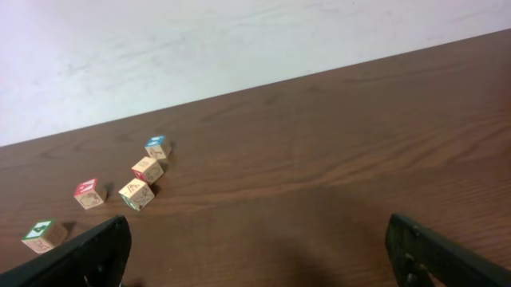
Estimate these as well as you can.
(1) Where's the violin-marked cube seen at column 45, row 237 relative to the claw, left or right?
Solution: left
(2) Need depth of the violin-marked cube seen at column 45, row 237 from the camera. (Unit: cm) Digits only.
Solution: 32.2
